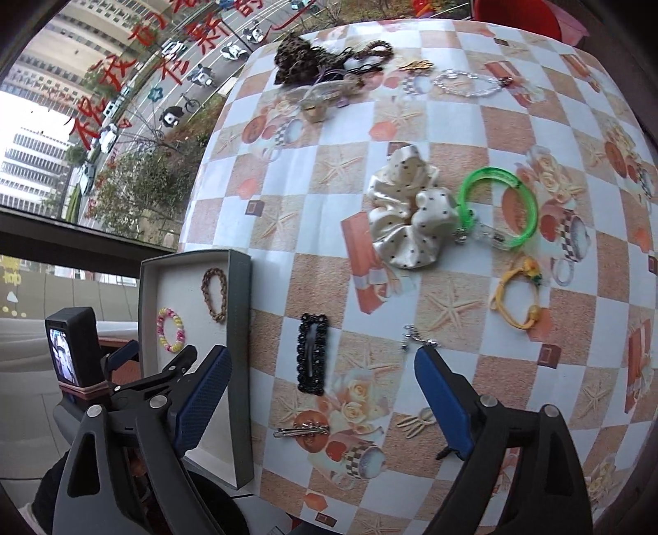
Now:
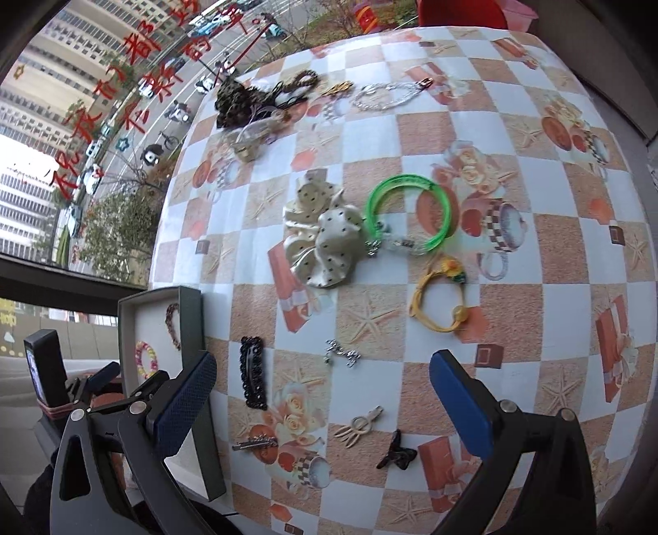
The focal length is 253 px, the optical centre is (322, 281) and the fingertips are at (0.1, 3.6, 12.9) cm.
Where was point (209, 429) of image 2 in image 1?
[245, 412]
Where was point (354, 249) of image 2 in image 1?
[445, 234]
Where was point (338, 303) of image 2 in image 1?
[421, 288]
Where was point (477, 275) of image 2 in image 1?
[549, 279]
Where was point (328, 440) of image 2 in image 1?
[388, 429]
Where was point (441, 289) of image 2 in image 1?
[519, 286]
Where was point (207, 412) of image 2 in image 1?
[245, 394]
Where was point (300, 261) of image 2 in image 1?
[388, 238]
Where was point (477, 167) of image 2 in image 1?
[554, 175]
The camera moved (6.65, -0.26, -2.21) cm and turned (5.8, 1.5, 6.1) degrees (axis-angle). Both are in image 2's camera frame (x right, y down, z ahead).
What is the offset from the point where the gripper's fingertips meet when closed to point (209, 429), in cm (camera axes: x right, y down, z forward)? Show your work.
Match in image 1: (245, 412)
Lens distortion: too large to triangulate
Depth by eye ≈ 25.7 cm
Right of the camera ≈ -14.2 cm
Down from the camera ≈ 18.8 cm
From the fingertips = (right, down, depth) - fingertips = (-14.2, 18.8, 25.7) - (0.1, 3.6, 12.9) = (-14.3, 15.2, 12.8) cm
If I closed now, would that point be between the fingertips? no
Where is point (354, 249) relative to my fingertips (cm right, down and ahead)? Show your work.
Match in image 1: (445, 234)
Lens distortion: too large to triangulate
Depth by eye ≈ 22.3 cm
Right of the camera = (x - centre x) · depth / focal length = (354 - 322) · 22.3 / 253 = 2.8 cm
Down from the camera = (y - centre y) · depth / focal length = (249 - 281) · 22.3 / 253 = -2.8 cm
From the fingertips = (right, down, depth) - fingertips = (2.8, -2.8, 22.3) - (0.1, 3.6, 12.9) = (2.7, -6.4, 9.4) cm
If I closed now, would that point be between the fingertips? no
